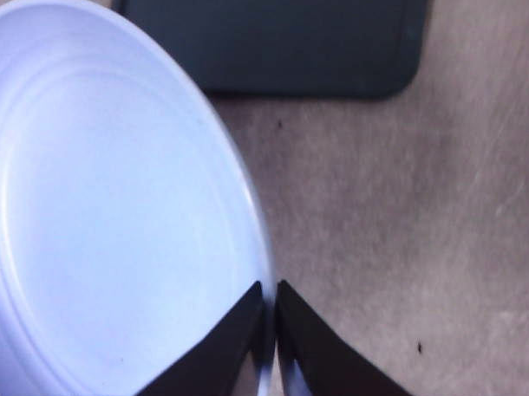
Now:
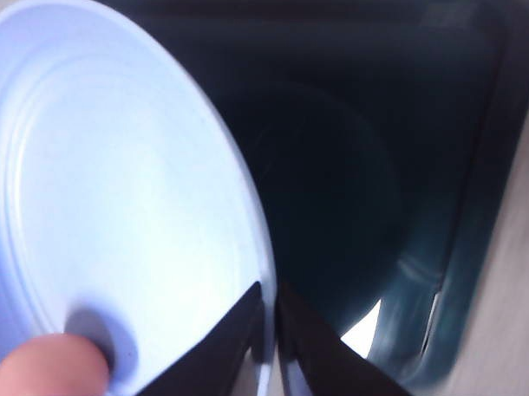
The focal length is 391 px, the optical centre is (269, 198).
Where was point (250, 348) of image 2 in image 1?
on the gripper
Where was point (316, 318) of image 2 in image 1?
on the gripper
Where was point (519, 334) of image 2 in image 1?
[456, 45]
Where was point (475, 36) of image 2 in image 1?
out of view
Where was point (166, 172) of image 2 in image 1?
out of view
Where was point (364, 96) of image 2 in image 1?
out of view
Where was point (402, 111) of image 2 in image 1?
out of view
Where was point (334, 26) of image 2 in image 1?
out of view
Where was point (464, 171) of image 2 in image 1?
out of view
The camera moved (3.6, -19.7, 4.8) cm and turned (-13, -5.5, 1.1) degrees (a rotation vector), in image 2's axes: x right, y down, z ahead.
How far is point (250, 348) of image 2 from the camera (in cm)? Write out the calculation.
In image 1: it moves with the camera, so can't triangulate
Depth ≈ 8.5 cm
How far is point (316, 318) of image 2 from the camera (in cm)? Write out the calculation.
In image 1: it moves with the camera, so can't triangulate
Depth ≈ 9.6 cm
